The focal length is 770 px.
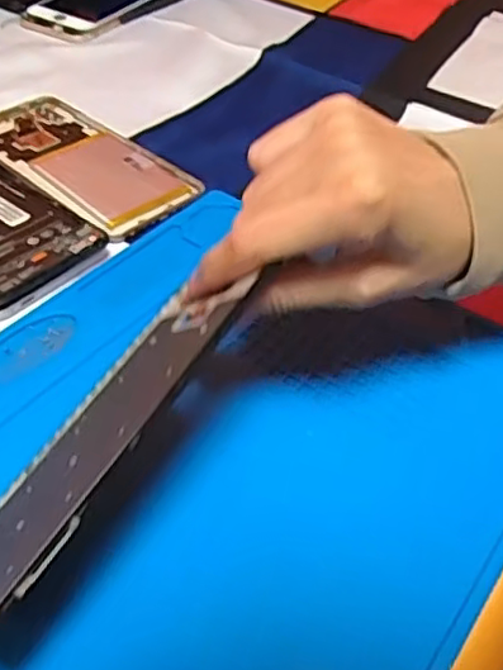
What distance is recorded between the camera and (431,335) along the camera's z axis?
1.220 feet

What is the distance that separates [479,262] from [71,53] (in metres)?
0.387

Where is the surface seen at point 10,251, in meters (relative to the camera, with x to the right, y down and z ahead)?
(-0.119, -0.042, 0.376)

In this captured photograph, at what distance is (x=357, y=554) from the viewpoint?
0.965 ft

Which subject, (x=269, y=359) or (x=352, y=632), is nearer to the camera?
(x=352, y=632)

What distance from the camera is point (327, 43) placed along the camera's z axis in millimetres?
608

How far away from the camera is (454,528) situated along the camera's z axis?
0.305m

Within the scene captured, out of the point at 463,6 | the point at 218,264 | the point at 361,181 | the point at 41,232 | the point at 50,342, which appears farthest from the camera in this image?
the point at 463,6

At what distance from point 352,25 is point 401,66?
3.31 inches

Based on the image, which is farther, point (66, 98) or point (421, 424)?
point (66, 98)

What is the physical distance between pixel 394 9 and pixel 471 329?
41.6 centimetres

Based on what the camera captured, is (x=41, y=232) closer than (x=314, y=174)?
No

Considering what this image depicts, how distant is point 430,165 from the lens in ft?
0.917

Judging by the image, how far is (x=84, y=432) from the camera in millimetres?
269

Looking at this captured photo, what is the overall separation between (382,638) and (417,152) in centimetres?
17.2

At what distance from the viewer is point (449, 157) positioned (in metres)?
0.288

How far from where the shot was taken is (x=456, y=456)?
1.072 ft

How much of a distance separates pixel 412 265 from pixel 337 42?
395 millimetres

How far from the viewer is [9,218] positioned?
397mm

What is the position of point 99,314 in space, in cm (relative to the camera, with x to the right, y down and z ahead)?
(-7.3, -1.0, 36.8)

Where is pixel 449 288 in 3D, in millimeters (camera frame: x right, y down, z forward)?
(78, -19, 305)

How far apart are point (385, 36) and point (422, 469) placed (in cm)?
44.5

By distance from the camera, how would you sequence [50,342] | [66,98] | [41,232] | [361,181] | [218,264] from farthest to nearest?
1. [66,98]
2. [41,232]
3. [50,342]
4. [218,264]
5. [361,181]
